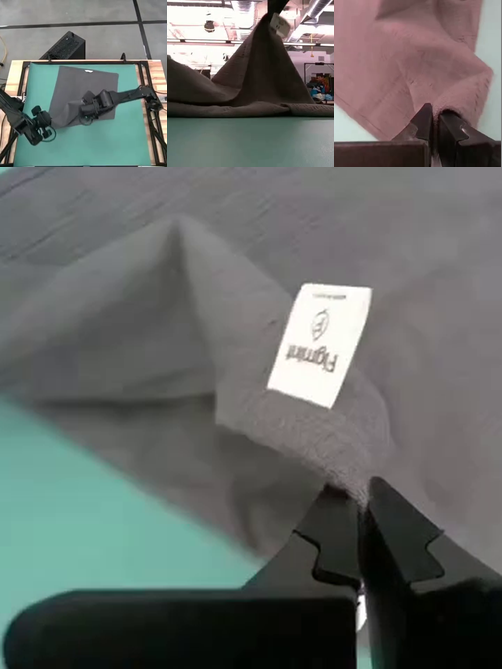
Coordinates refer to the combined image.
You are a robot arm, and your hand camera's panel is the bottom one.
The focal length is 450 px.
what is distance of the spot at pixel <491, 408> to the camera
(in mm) Roughly 319mm.
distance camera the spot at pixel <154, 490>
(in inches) Roughly 12.8in.
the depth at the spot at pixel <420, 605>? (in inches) Roughly 2.2in.
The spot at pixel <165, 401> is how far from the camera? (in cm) Roughly 31.8cm.
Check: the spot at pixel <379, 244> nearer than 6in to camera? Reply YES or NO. NO.
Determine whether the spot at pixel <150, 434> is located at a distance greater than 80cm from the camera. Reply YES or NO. NO.
